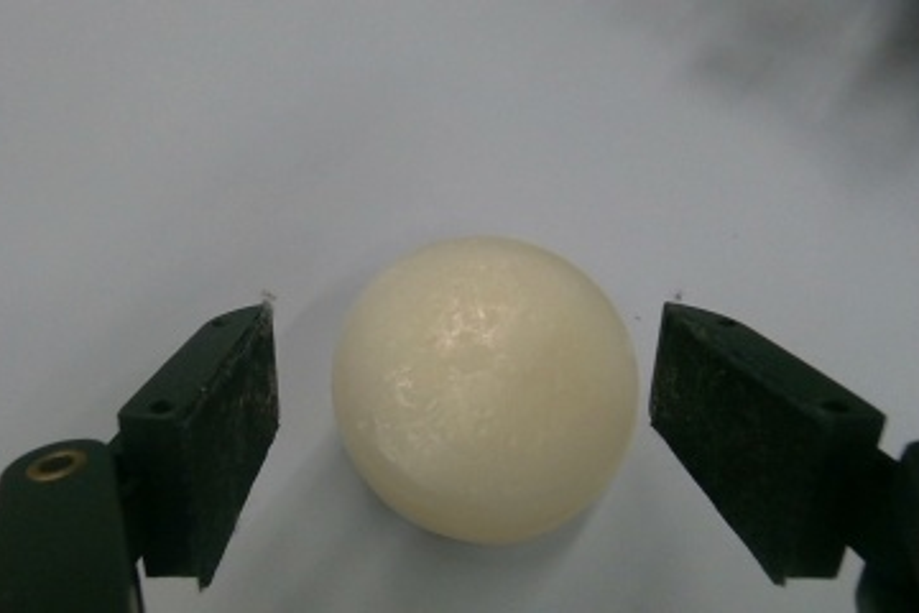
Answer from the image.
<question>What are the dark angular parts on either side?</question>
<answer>They are the two jaws of a gripper.</answer>
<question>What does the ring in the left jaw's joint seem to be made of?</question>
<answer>Brass-coloured metal</answer>
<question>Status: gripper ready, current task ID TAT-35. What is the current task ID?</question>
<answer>The current task ID is TAT-35.</answer>
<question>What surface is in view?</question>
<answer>A plain white or light grey surface</answer>
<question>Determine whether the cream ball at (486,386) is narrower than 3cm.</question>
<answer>No.</answer>
